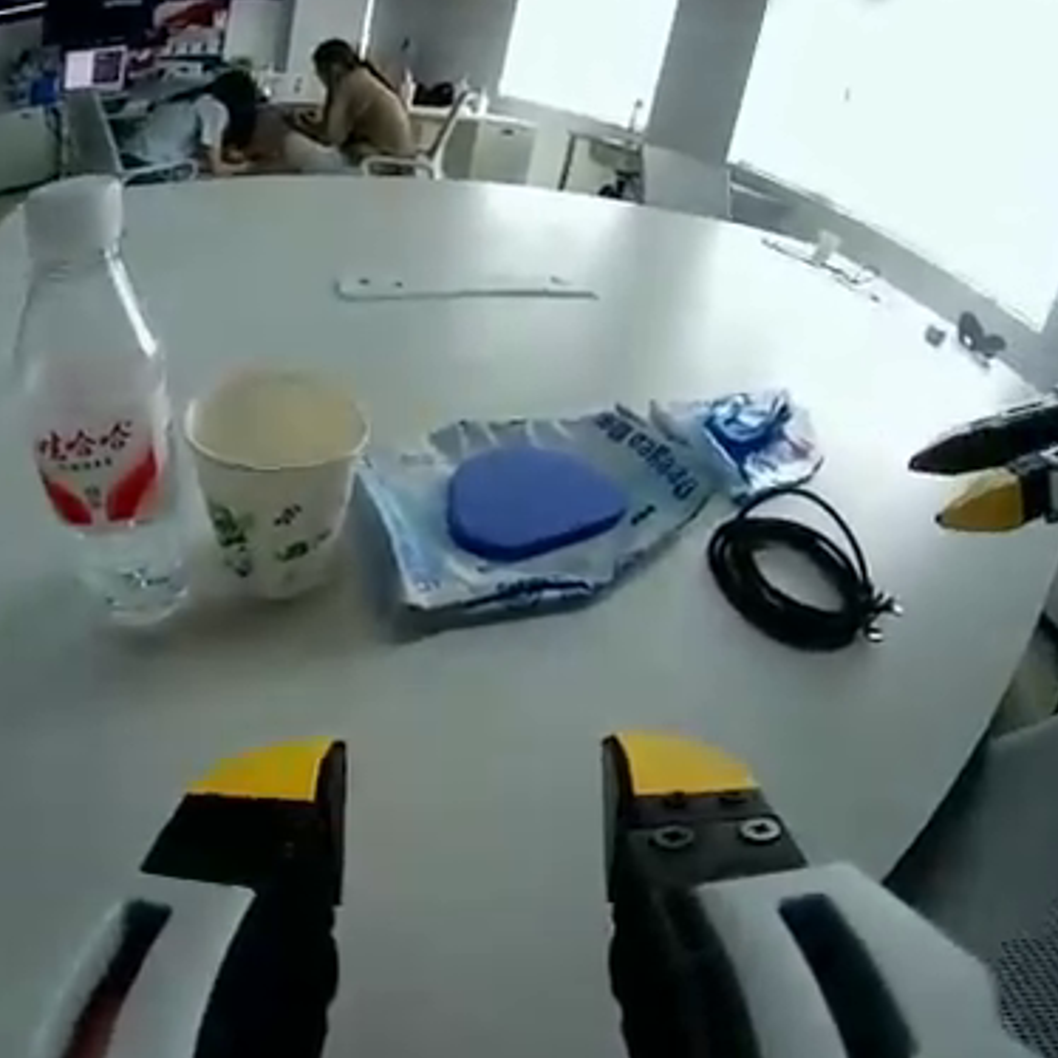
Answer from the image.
- What size is the paper cup along its longest edge? Roughly is fine. Use a full sentence.
- The object referred to as the paper cup is roughly 95 mm long.
- Point to a blue tissue pack, then give the depth in millimeters.
- (756, 431), 417 mm
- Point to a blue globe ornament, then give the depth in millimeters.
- This photo doesn't show any blue globe ornament.
